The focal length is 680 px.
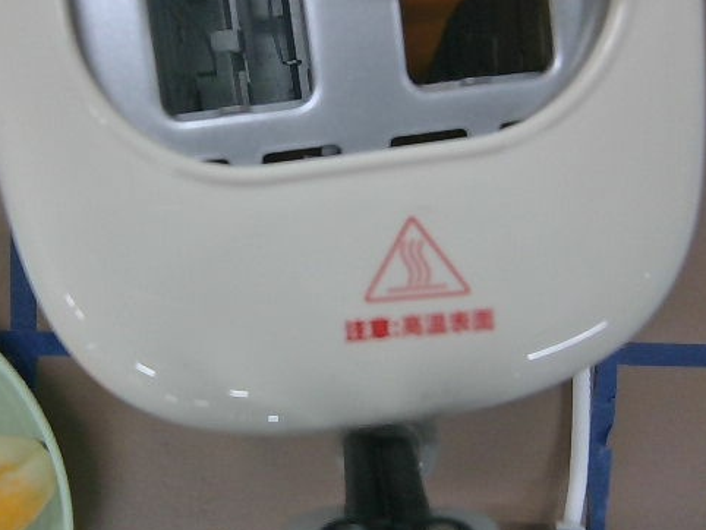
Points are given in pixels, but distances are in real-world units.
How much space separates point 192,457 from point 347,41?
209mm

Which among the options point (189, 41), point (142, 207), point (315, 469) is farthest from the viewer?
point (315, 469)

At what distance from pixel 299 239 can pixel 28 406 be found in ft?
0.581

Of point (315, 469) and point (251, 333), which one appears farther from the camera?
point (315, 469)

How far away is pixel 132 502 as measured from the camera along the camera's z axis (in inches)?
10.85

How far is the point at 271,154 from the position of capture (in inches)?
4.56

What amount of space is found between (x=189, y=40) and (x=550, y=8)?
0.080 meters

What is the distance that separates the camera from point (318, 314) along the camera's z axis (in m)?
0.115

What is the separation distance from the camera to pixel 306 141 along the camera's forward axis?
116 millimetres

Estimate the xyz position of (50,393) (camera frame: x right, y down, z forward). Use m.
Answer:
(-0.120, 0.051, 0.267)

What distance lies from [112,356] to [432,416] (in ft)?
0.191

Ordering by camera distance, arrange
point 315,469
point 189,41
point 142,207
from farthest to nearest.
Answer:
point 315,469 → point 189,41 → point 142,207

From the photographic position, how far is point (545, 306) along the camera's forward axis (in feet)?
0.389

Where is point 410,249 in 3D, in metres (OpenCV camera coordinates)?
(0.010, -0.003, 0.115)

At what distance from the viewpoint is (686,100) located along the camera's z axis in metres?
0.118

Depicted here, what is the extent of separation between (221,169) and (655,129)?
0.075m

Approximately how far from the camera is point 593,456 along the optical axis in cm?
29.4

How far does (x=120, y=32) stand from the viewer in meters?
0.109

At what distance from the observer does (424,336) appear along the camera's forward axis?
11.6 cm

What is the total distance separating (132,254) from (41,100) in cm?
2.9

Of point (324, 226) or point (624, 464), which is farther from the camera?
point (624, 464)

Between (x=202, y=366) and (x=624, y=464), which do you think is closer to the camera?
(x=202, y=366)

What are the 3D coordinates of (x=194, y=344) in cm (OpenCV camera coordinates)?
(-2.7, 1.4, 11.5)
